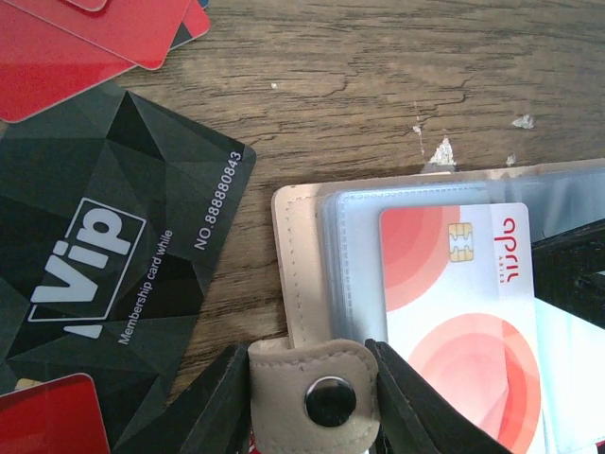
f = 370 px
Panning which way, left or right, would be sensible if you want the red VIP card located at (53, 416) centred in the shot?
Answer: left
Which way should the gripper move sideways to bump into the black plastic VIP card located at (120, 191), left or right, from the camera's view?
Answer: left
